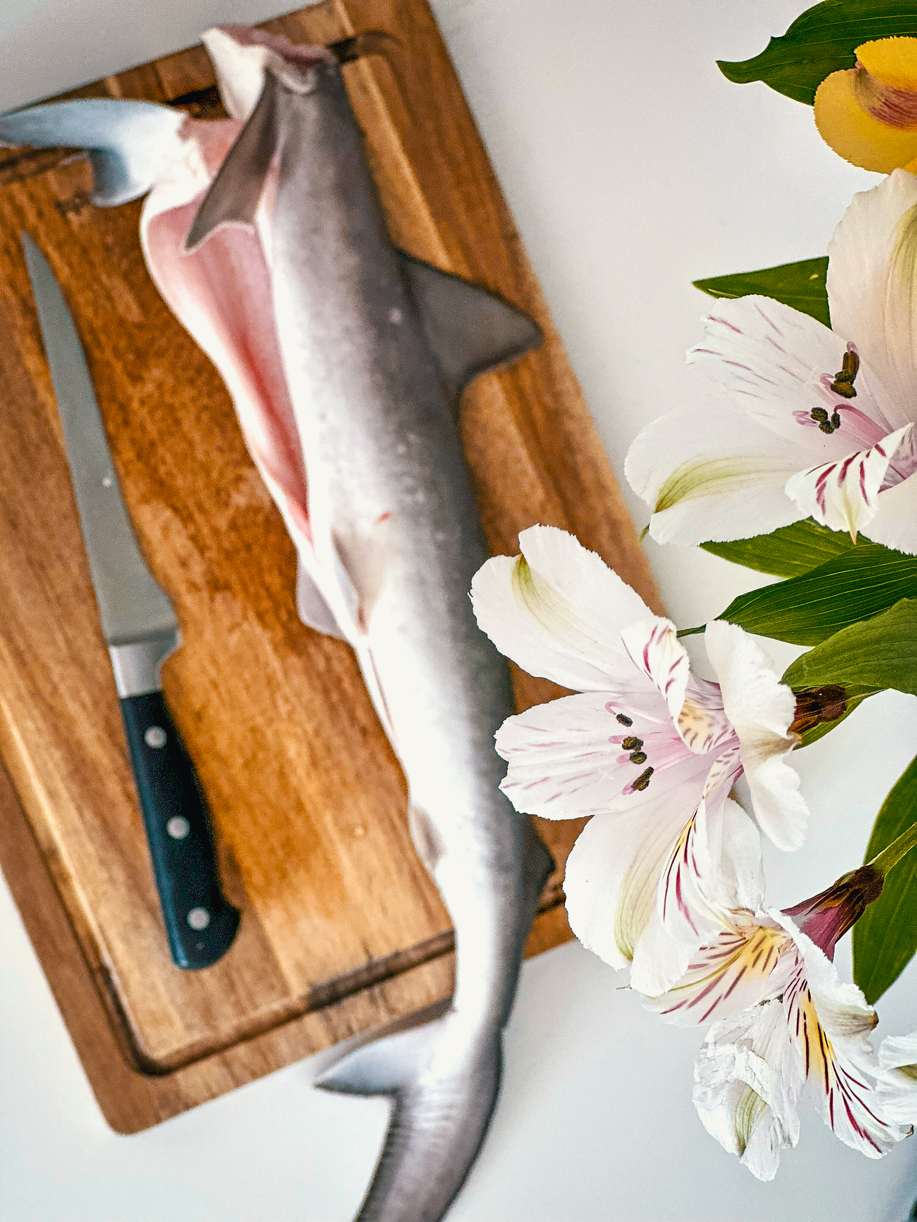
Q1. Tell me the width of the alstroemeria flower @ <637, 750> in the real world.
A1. To grasp the alstroemeria flower @ <637, 750>, the gripper must open about 53 mm.

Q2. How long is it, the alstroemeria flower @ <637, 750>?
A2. A ruler laid along the alstroemeria flower @ <637, 750> would read about 77 mm.

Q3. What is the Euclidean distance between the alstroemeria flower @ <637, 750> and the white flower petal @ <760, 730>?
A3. The 3D distance between the alstroemeria flower @ <637, 750> and the white flower petal @ <760, 730> comes to 26 mm.

